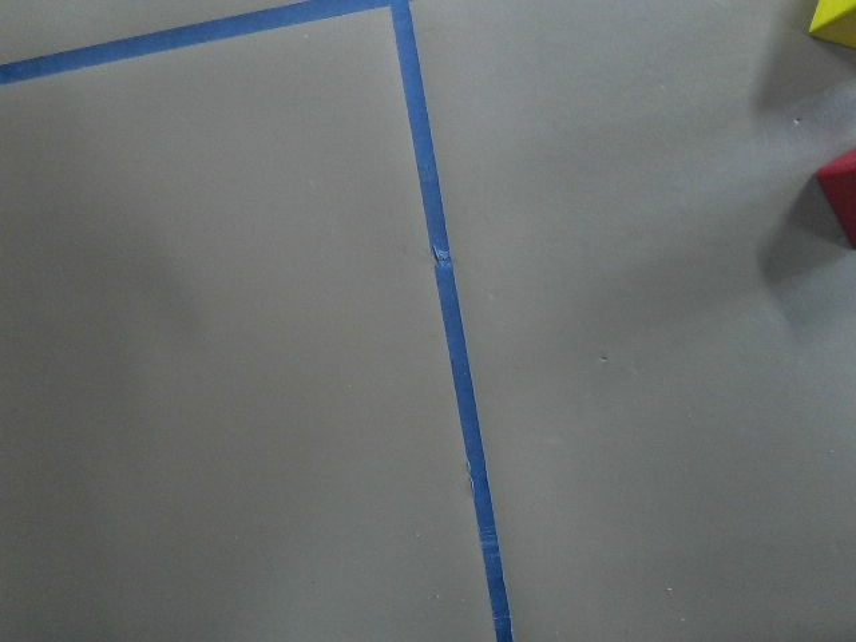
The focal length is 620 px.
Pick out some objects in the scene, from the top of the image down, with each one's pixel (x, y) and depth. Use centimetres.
- blue tape: [403, 23]; 31.4 cm
- blue tape: [32, 72]; 32.4 cm

